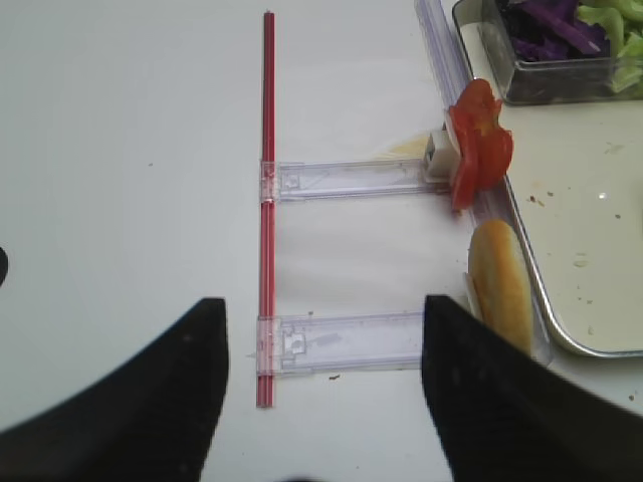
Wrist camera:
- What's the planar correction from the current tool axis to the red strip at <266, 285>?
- 3.9 centimetres left, 10.5 centimetres down
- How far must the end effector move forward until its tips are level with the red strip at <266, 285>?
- approx. 21.0 centimetres
